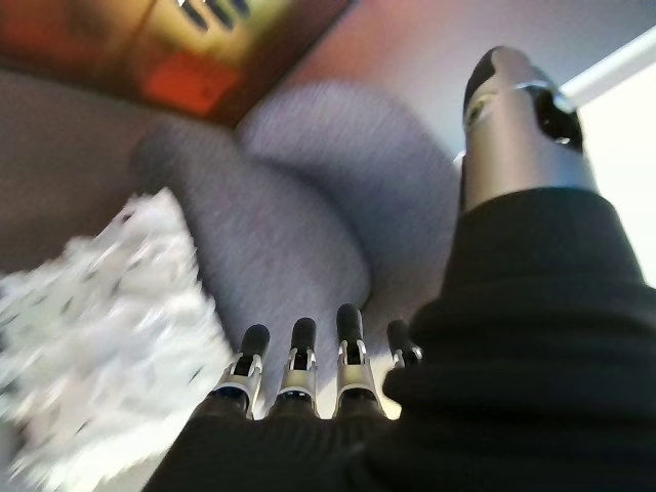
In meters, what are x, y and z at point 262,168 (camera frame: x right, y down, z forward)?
(-0.157, -0.207, 0.803)

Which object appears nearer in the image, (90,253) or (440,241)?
(90,253)

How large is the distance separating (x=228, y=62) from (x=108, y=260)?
109.6 cm

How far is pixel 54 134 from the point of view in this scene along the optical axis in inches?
34.81

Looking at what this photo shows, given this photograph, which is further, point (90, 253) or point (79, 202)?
point (79, 202)

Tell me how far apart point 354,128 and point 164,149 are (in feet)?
1.686

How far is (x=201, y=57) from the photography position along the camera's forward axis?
1193 mm

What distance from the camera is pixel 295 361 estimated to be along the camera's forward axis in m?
0.137

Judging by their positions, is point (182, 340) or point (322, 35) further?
point (322, 35)

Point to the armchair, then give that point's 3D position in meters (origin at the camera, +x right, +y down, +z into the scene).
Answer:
(308,185), at (-0.051, -0.199, 0.962)

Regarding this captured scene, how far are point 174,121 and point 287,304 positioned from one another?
1.413 feet

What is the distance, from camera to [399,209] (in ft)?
3.358

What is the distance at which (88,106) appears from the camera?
1.014 m

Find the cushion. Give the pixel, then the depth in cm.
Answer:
(103, 328), 46.0 cm

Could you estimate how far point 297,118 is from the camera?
794mm

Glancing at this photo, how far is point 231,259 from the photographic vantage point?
579 millimetres

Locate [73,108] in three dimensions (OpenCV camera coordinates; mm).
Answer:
(-768, -434, 970)

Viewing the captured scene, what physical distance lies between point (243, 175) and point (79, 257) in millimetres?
348

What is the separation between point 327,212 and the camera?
97.7 cm
